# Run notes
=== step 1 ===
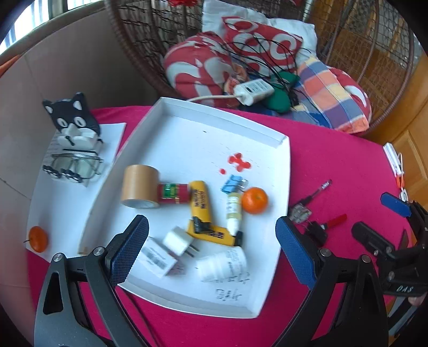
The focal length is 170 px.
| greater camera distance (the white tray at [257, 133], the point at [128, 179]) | The white tray at [257, 133]. |
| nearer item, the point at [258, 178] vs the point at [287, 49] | The point at [258, 178]. |
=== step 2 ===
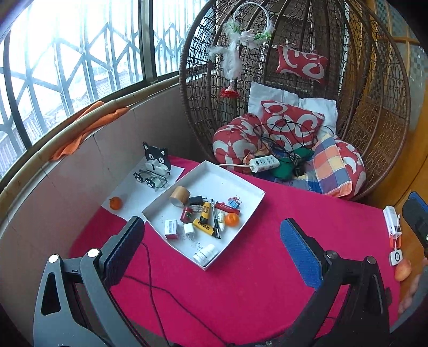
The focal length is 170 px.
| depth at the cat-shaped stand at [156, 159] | 58.0cm. |
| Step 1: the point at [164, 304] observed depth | 14.3cm. |
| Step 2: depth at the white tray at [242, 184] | 55.1cm. |
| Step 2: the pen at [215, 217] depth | 46.8cm. |
